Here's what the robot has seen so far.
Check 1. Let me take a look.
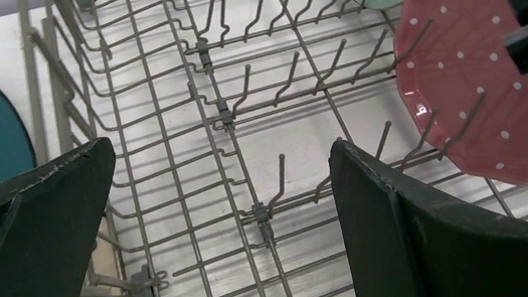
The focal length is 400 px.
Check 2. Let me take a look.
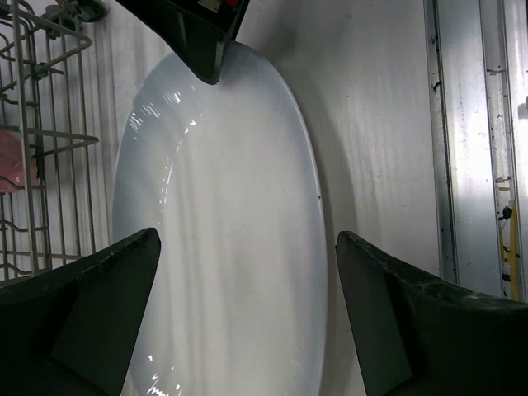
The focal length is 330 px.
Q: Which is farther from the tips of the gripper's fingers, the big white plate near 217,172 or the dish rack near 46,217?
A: dish rack
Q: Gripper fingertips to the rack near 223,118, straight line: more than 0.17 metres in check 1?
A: yes
